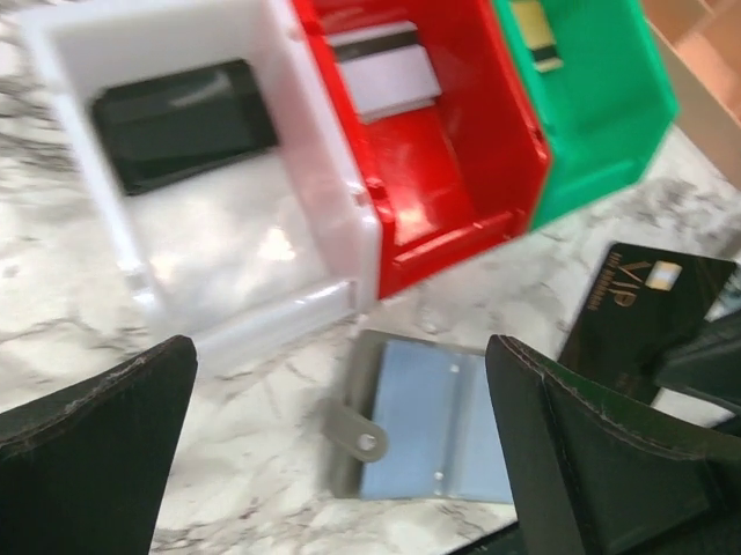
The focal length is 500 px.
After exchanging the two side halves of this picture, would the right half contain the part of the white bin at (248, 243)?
Yes
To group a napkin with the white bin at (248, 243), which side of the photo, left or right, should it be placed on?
Left
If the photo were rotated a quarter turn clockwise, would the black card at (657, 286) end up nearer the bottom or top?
Bottom
